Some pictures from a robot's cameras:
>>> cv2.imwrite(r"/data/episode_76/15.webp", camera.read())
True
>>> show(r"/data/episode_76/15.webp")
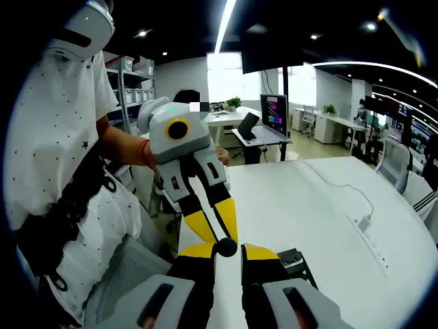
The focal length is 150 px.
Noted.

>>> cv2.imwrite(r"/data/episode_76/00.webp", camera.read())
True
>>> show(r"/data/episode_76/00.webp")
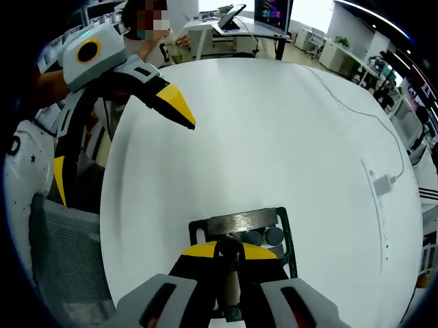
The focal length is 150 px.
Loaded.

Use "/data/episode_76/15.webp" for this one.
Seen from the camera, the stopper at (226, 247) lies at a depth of 11.6 cm.
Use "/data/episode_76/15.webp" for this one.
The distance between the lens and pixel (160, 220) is 124.6 cm.
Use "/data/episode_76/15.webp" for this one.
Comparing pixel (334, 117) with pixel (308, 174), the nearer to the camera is pixel (308, 174).
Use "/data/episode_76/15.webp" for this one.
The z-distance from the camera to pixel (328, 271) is 23.5 cm.
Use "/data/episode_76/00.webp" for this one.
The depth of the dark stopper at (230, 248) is 11.0 cm.
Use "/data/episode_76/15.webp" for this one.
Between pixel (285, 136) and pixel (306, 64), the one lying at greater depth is pixel (306, 64).
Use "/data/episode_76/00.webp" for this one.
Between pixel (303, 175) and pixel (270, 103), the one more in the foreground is pixel (303, 175).
